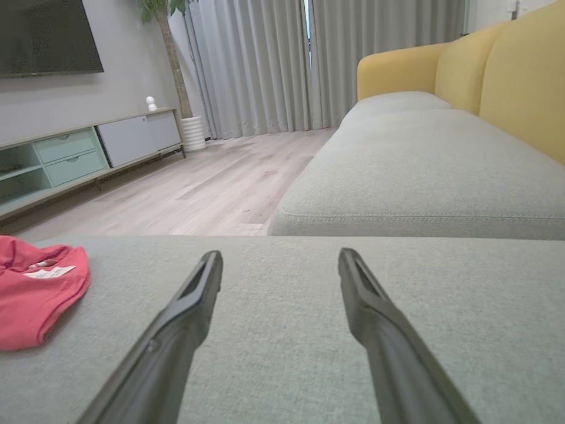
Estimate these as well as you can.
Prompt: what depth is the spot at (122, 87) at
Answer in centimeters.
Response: About 271 centimeters from the camera.

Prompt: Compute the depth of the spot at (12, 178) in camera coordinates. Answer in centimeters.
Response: Close to 184 centimeters.

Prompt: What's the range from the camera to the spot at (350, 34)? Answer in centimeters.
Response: Looks like 314 centimeters.

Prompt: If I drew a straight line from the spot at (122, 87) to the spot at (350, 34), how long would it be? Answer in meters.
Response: My estimate is 2.33 meters.

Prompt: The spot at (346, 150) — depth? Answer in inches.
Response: 30 inches from the camera.

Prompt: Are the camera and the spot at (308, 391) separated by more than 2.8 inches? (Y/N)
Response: Y

